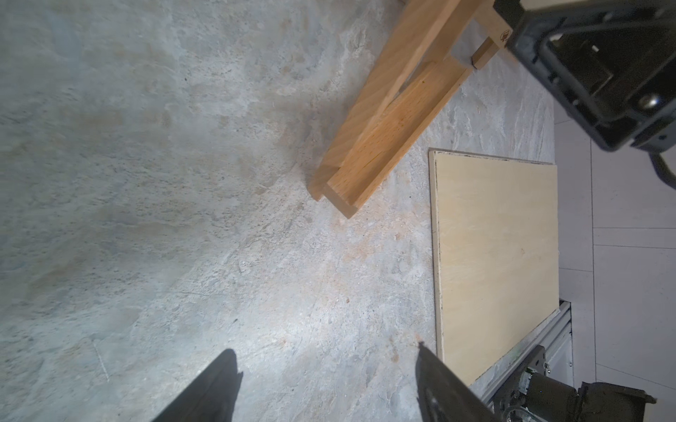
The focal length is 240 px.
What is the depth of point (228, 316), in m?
0.162
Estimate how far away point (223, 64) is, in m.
0.158
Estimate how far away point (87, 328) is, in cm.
12.4
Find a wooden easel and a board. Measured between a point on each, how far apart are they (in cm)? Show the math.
Wooden easel: pixel (407, 50), depth ≈ 12.2 cm
Board: pixel (494, 197), depth ≈ 36.3 cm
Difference in the image plane ≈ 22.0 cm
Depth difference = 36.3 - 12.2 = 24.1 cm
Total distance = √(difference in the image plane² + depth difference²) = √(22.0² + 24.1²) = 32.6 cm
